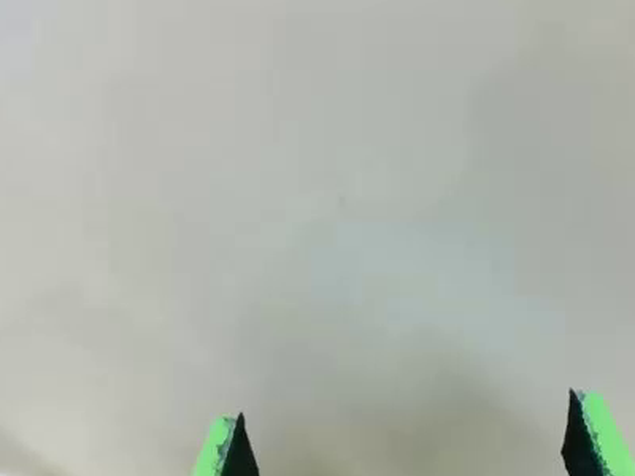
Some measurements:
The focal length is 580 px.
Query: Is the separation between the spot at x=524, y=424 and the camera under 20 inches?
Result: yes
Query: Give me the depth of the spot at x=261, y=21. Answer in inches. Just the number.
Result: 10.5
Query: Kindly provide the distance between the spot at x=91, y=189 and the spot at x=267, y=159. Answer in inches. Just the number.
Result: 3.2
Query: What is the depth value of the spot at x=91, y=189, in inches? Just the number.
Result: 9.9
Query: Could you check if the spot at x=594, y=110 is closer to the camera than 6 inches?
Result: no
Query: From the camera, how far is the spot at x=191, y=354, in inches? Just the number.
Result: 9.4
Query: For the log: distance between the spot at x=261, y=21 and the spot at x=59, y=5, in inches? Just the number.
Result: 4.4
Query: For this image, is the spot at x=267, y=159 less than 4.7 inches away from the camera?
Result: no
